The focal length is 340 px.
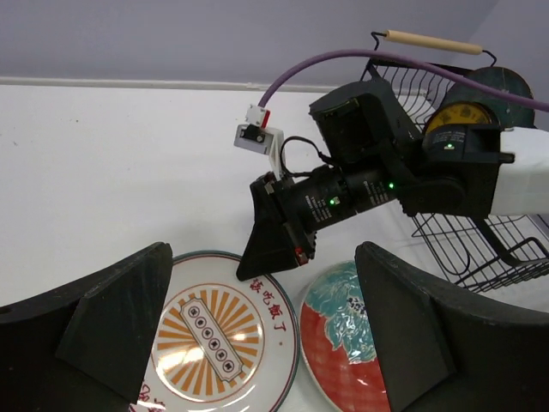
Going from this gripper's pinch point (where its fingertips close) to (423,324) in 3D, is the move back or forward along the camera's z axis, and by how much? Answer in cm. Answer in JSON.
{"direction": "back", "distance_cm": 6.4}

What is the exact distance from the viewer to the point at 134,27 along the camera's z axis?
57.1 centimetres

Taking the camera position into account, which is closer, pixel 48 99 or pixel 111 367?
pixel 111 367

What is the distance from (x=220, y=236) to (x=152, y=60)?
38.8cm

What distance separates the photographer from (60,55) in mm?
568

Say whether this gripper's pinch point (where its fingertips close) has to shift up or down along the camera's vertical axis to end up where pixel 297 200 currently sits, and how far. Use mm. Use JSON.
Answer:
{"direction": "up", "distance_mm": 26}

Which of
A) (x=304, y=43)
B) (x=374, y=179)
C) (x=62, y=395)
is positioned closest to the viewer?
(x=62, y=395)

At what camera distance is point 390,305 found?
0.11m

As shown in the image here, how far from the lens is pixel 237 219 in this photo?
1.643 feet

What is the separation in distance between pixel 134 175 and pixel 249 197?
0.17 meters

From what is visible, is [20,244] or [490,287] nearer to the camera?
[20,244]

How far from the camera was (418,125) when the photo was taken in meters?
0.81

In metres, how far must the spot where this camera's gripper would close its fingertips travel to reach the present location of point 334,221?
0.19

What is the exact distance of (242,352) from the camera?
1.272 feet

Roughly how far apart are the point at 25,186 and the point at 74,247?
0.12 m

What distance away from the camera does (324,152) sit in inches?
25.66

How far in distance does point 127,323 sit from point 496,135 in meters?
0.31

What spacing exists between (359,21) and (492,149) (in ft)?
1.82

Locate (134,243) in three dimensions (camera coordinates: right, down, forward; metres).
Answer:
(-0.185, 0.042, 0.434)

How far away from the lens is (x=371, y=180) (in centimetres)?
30.3

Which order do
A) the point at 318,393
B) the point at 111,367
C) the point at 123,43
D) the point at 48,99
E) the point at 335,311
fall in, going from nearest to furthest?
the point at 111,367 < the point at 318,393 < the point at 335,311 < the point at 48,99 < the point at 123,43

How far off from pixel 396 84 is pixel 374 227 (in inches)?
19.11

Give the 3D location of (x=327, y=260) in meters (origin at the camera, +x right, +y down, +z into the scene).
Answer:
(0.075, 0.074, 0.501)

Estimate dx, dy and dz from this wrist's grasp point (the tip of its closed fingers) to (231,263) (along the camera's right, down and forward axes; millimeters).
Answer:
(-53, 50, 280)

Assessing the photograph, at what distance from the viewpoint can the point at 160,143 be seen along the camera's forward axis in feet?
1.80

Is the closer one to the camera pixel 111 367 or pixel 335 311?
pixel 111 367

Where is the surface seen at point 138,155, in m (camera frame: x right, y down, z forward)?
(-0.216, -0.086, 0.521)
